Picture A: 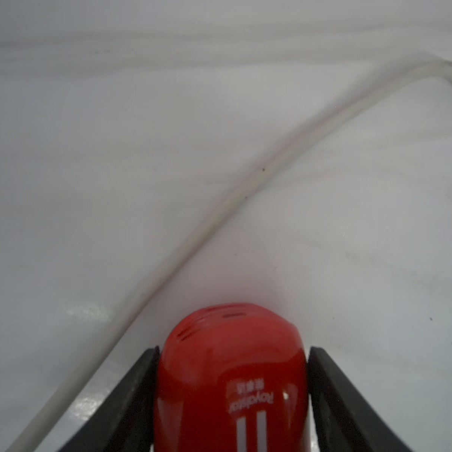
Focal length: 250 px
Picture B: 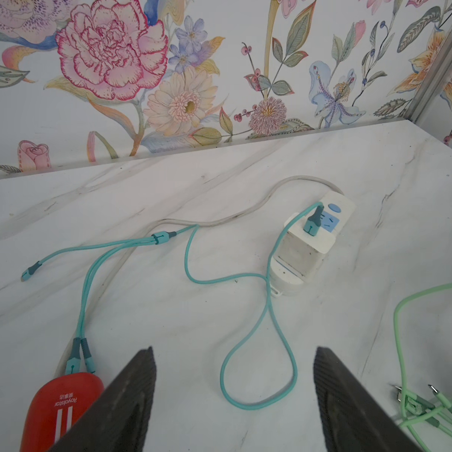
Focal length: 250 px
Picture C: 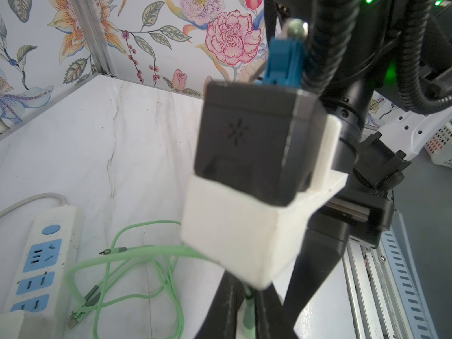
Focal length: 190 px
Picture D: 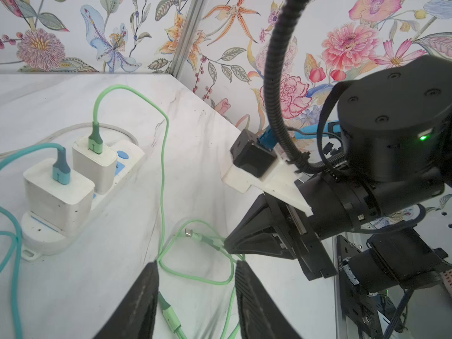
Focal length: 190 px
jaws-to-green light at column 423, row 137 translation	right: 0.133 m / up: 0.051 m / forward: 0.045 m
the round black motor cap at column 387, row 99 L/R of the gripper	right
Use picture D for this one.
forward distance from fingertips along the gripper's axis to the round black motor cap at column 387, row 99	0.070 m
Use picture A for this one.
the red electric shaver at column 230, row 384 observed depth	0.069 m
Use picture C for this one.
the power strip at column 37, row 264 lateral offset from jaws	left: 0.270 m
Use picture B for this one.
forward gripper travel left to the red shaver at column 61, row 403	0.054 m
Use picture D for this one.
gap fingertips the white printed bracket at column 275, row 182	0.111 m
